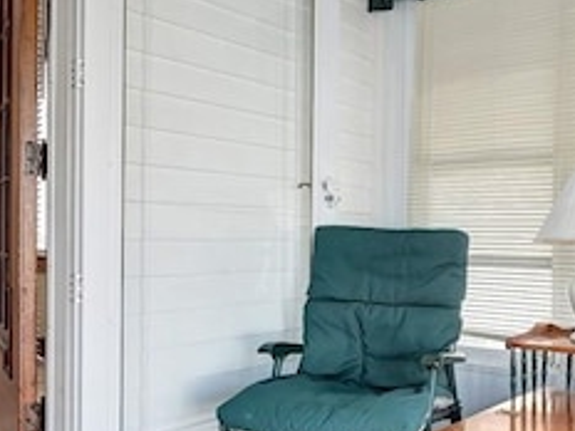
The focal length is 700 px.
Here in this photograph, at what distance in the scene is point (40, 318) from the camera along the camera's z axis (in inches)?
110

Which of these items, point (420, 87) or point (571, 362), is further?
point (420, 87)

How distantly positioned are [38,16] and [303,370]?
1.49 meters

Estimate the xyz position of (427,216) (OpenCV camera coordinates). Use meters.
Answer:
(0.65, 0.01, 3.13)

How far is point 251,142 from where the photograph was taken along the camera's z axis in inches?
112

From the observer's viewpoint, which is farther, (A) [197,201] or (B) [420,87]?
(B) [420,87]

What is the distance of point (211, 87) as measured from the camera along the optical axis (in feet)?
8.92

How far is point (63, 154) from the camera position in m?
2.36

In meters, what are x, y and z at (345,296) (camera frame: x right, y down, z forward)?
(0.24, 0.31, 2.65)

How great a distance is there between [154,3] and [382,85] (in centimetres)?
115

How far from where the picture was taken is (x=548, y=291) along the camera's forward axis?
269 centimetres

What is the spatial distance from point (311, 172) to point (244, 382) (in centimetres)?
90

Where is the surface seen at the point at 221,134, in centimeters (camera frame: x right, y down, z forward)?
(-22, -30, 274)

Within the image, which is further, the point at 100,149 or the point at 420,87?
the point at 420,87

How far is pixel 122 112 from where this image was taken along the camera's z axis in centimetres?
242

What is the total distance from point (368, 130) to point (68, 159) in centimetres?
142

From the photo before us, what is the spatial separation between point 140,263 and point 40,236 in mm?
341

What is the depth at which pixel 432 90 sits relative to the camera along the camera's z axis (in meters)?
3.12

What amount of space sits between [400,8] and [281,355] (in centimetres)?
170

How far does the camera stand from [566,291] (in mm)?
2622

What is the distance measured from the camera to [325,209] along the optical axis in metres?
3.02
